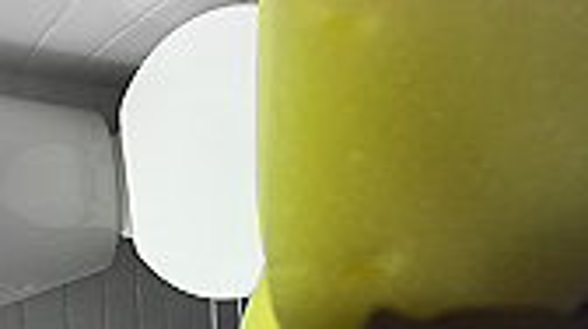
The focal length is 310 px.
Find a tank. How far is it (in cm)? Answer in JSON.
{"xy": [54, 194], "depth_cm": 55.4}
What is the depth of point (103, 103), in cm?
77.8
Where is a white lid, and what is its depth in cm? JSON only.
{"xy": [187, 176], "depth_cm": 31.2}
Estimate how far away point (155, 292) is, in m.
0.814
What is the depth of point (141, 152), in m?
0.350
